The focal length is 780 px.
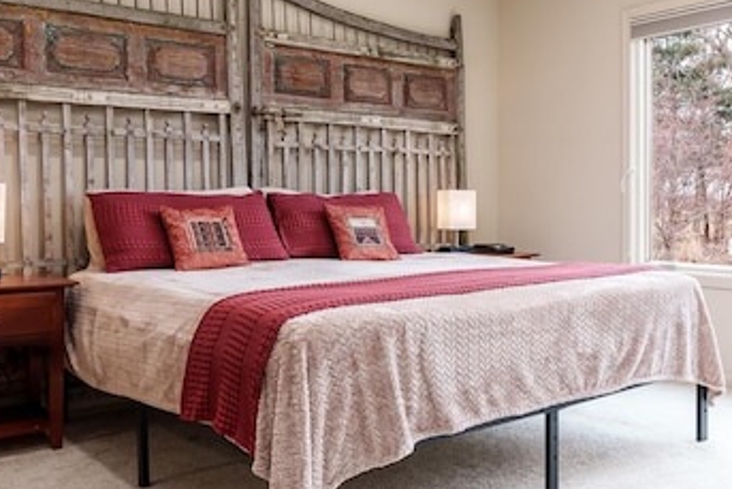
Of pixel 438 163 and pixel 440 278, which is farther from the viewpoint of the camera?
pixel 438 163

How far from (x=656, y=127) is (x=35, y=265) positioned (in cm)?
331

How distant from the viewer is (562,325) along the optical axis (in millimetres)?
2518

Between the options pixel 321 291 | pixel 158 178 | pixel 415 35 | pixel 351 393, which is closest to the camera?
pixel 351 393

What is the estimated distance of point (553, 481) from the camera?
2.49m

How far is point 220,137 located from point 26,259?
3.46 ft

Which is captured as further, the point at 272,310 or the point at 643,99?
the point at 643,99

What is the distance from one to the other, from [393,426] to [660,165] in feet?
9.68

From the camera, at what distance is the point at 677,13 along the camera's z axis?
4.09 meters

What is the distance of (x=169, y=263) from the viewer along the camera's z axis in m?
3.44

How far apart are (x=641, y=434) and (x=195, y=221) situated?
2.09 metres

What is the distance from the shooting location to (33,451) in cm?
328

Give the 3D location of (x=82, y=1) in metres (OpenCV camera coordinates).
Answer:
(-1.26, -1.10, 3.71)

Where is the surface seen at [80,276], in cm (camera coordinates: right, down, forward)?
(-114, 13, 337)

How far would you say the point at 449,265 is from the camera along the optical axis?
333 cm

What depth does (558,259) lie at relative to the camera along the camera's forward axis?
193 inches

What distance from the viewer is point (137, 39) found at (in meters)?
3.85

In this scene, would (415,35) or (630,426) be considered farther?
(415,35)

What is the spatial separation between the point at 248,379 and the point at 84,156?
2.13m

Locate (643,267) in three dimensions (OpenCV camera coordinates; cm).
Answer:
(118, 10, 318)

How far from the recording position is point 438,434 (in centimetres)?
221

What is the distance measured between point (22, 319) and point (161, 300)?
747mm

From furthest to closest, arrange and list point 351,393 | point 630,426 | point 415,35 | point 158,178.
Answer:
point 415,35 → point 158,178 → point 630,426 → point 351,393
